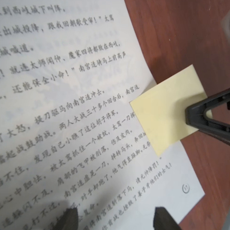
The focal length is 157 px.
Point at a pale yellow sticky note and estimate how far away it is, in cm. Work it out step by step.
Position in the image: (168, 108)
Edge pixels: (159, 83), (189, 135)
Apparent size = sqrt((189 - 159)**2 + (135 - 83)**2) = 60 px
Actual size ~ 5.8 cm
Distance = focal length * actual size / apparent size = 157 * 5.8 / 60 = 15.2 cm
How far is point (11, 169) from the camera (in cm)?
8.1
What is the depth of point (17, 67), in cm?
8.5
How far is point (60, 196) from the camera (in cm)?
9.5
